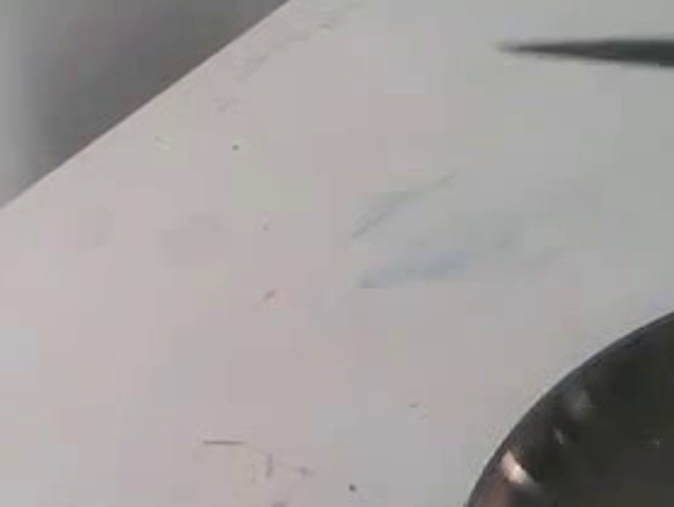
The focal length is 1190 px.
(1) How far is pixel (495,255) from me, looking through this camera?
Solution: 0.474m
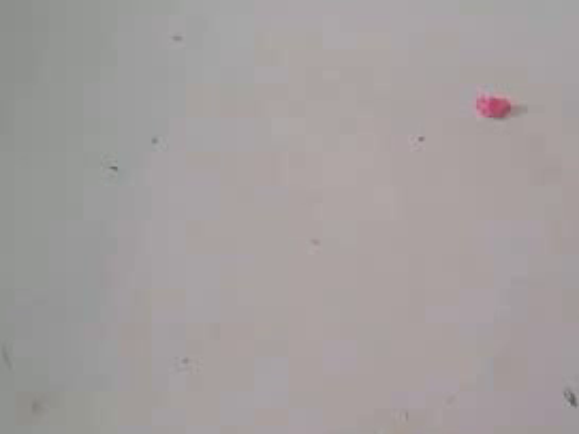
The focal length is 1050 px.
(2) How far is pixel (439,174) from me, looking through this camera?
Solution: 0.301m
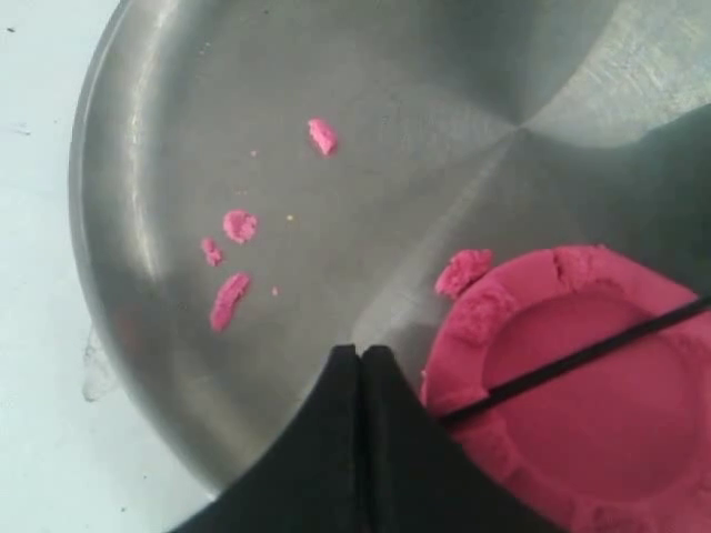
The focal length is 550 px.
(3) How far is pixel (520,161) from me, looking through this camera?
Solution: 0.161m
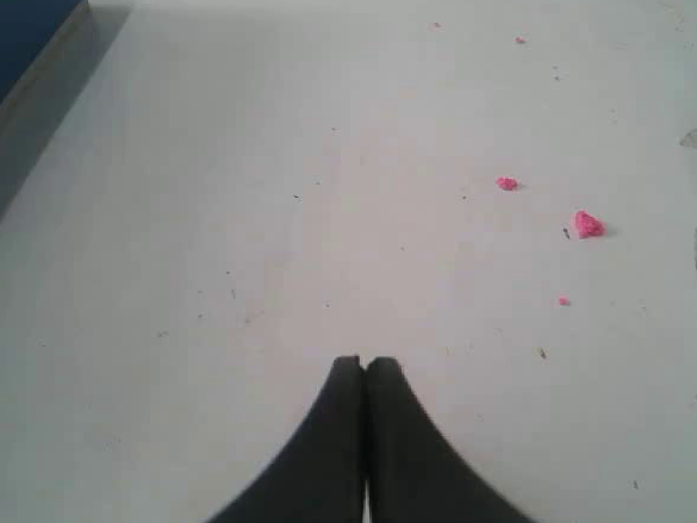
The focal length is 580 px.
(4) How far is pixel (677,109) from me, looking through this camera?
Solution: 0.366m
